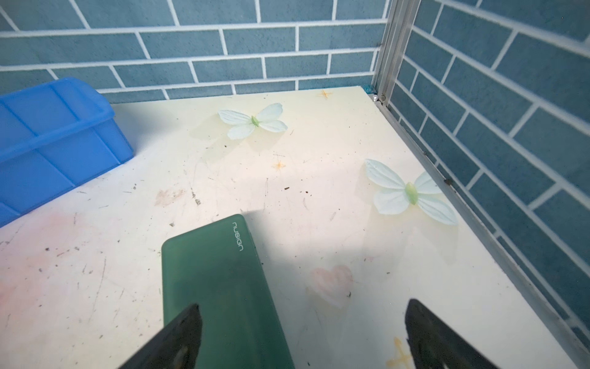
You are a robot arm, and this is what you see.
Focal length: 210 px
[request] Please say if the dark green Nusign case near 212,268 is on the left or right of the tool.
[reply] Left
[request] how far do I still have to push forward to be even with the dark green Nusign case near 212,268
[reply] 5.6 cm
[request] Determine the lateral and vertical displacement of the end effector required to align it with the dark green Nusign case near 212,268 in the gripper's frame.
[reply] Left: 7.0 cm, then down: 3.6 cm
